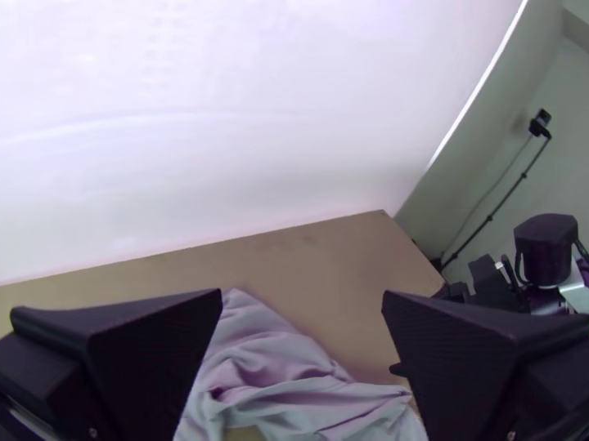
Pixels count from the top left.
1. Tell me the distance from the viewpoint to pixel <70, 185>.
12.1 inches
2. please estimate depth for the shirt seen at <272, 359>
14.2 inches
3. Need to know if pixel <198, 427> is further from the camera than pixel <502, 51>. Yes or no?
no
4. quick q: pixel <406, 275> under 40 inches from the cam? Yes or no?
yes
